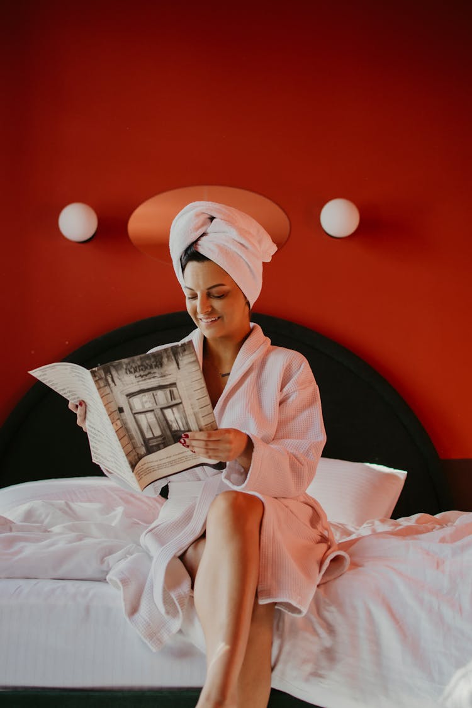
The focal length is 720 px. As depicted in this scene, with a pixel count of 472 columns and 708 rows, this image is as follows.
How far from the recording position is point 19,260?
2992 millimetres

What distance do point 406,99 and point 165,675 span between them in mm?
2619

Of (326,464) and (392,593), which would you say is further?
(326,464)

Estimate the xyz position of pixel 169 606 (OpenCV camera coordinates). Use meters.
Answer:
(-0.13, 0.50, 1.42)

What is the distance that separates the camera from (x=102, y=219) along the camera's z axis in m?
3.03

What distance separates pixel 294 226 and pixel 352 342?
0.55m

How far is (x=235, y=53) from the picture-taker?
3119mm

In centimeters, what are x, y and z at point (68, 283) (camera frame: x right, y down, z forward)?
(-70, -29, 300)

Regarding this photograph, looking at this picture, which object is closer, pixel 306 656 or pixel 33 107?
pixel 306 656

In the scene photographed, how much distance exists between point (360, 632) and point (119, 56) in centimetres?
256

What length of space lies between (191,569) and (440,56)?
2608 mm

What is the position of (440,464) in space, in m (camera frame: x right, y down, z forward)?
(0.84, 0.45, 2.98)

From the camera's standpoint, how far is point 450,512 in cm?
255

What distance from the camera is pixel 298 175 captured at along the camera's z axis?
10.2 ft

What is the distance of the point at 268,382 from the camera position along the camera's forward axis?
1.77 metres

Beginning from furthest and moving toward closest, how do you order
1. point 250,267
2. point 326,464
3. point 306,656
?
point 326,464
point 250,267
point 306,656

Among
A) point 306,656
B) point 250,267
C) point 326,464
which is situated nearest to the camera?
point 306,656

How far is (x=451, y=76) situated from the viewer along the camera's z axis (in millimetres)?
3168

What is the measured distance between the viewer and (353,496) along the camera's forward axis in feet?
8.52

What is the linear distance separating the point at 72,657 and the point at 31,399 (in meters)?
1.59

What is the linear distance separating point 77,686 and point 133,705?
12 cm

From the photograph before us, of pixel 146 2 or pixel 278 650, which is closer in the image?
pixel 278 650

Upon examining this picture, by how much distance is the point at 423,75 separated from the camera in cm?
316
